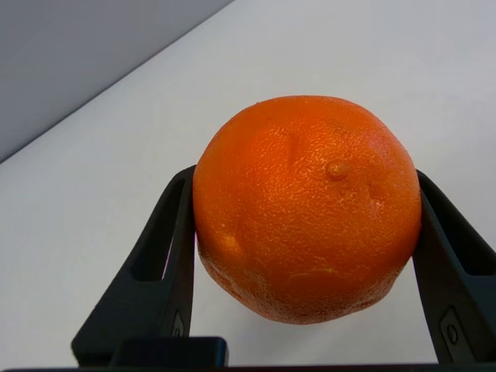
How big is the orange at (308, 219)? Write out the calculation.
Actual size: about 6.5 cm
Edge pixels: (296, 96), (318, 322)
Size in pixels = sqrt((318 - 296)^2 + (322 - 96)^2) = 227 px
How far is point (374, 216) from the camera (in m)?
0.08
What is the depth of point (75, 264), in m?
0.22
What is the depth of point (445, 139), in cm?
23.4
